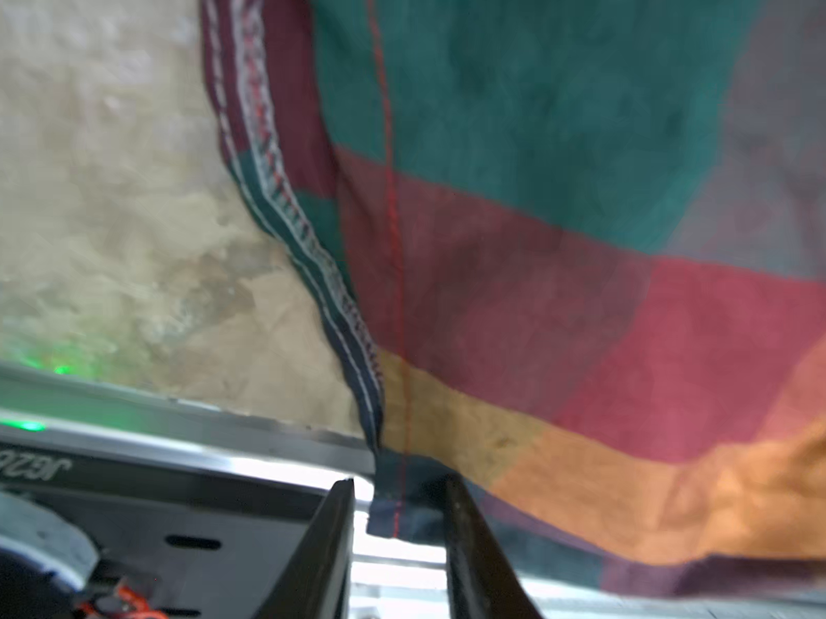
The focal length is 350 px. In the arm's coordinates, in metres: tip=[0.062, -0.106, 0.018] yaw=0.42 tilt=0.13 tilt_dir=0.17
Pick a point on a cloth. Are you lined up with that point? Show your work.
Cloth: at (603, 195)
Spot straight below the gripper: (392, 481)
Gap right in the picture ≈ 0.034 m
Gap up in the picture ≈ 0.077 m
Picture right, in the arm's axes = (cos(yaw), sin(yaw)) = (cos(0.42), sin(0.42)) = (0.913, 0.408)
Picture up, in the arm's axes = (-sin(yaw), cos(yaw)) = (-0.408, 0.913)
Move = gap right × picture right + gap up × picture up = 0.034 × (0.913, 0.408) + 0.077 × (-0.408, 0.913) = (0.000, 0.084) m
Target = tip + move = (0.062, -0.106) + (0.000, 0.084) = (0.062, -0.022) m
Distance to move = √(0.000² + 0.084²) = 0.084 m
Lined up (within 0.02 m)? 0.084 ≥ 0.02, so no
